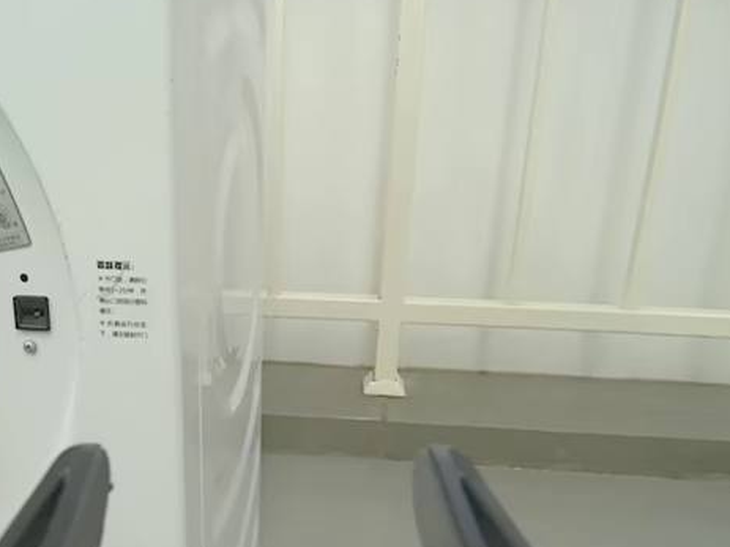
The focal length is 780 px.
Q1. Guess how far pixel (171, 44) is from the lens. Use a full sentence.
A1. Pixel (171, 44) is at a depth of 0.42 m.

Q2. camera distance: pixel (29, 117) less than pixel (547, 401)? Yes or no?
A2. yes

Q3. Of pixel (108, 390) and pixel (699, 65), which sits deeper in the scene? Use a full sentence.
A3. Ranking pixel (108, 390) and pixel (699, 65) by depth, the farther comes out as pixel (699, 65).

Q4. Please estimate how far pixel (108, 390) lies from pixel (699, 65). Use a full sentence.
A4. The direct distance between pixel (108, 390) and pixel (699, 65) works out to 1.26 m.

Q5. What's the range from the camera to pixel (715, 213)? Use a full sentence.
A5. From the lens, pixel (715, 213) is about 1.48 m away.

Q6. Estimate the distance between the camera and pixel (327, 314). Use a full sentence.
A6. Pixel (327, 314) has a depth from the camera of 1.42 m.

